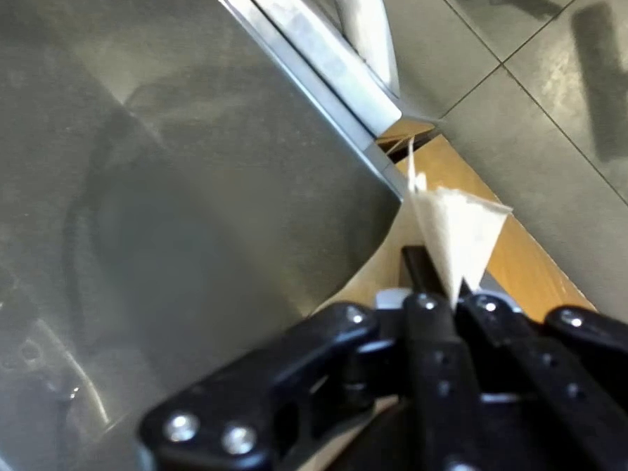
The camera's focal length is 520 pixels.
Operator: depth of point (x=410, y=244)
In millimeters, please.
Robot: Roughly 167 mm
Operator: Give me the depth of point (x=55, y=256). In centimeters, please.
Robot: Roughly 23.6 cm
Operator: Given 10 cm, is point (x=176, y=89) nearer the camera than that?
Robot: No
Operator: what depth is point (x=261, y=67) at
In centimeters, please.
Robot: Roughly 18.8 cm
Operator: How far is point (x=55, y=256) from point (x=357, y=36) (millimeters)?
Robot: Roughly 178 mm
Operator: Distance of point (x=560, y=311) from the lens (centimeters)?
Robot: Roughly 12.2 cm
